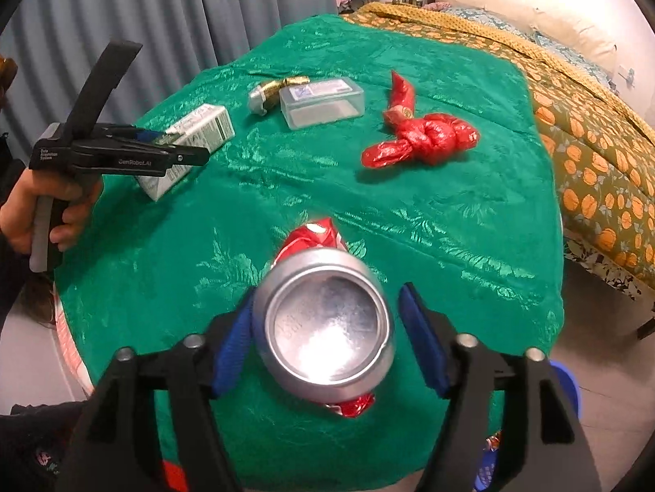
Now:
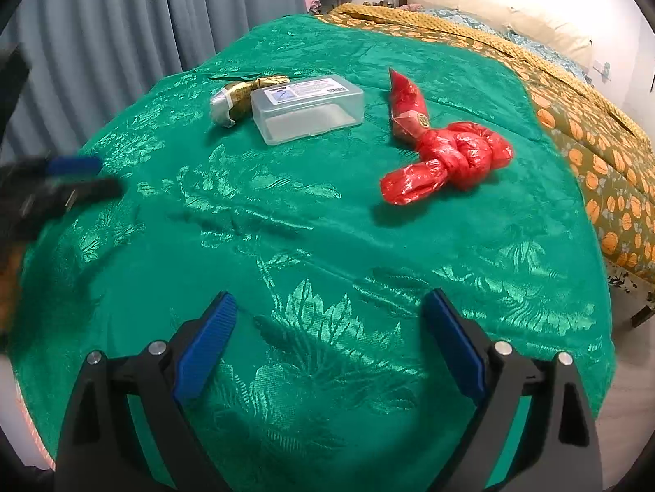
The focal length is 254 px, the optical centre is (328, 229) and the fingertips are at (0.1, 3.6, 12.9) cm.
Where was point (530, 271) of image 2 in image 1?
[477, 225]
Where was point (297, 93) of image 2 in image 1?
[313, 91]
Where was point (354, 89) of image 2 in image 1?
[356, 89]
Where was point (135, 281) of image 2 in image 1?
[189, 213]
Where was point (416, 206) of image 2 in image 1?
[389, 171]
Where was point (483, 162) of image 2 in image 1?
[444, 142]
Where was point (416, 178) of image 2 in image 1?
[385, 151]
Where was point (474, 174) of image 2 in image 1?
[438, 151]
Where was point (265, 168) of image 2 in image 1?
[288, 144]
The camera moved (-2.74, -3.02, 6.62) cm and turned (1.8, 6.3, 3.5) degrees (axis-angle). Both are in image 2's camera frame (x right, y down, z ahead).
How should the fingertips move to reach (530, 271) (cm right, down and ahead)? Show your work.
In image 1: (477, 225)
Lens distortion: too large to triangulate
Depth ≈ 11.5 cm
Right of the camera ≈ 12.1 cm
Down from the camera ≈ 2.6 cm
From the fingertips = (right, down, depth) − fingertips = (12.1, 2.6, 11.5) − (0.1, 3.6, 12.9) = (12.0, -1.0, -1.4) cm
Between the fingers? no
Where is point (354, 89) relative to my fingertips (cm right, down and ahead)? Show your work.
In image 1: (356, 89)
Lens distortion: noticeable, but triangulation still works here
Without the rotation = (356, 89) rotated by (-1.8, -6.3, -3.5) degrees = (320, 99)
Shift in x = 320 − 354 = -34 px
Pixels from centre = 320 − 328 = -8 px
Depth = (focal length × move right − pixels from centre × move ahead) ÷ shift = (254 × (-2.74) − (-8) × 6.62) ÷ (-34) = (-695.96 − (-52.96)) ÷ (-34) = -643 ÷ (-34) = 18.9 cm
Right of the camera ≈ 2.2 cm
Down from the camera ≈ -11.6 cm
From the fingertips = (right, down, depth) − fingertips = (2.2, -11.6, 18.9) − (0.1, 3.6, 12.9) = (2.1, -15.2, 6.0) cm
Between the fingers? no
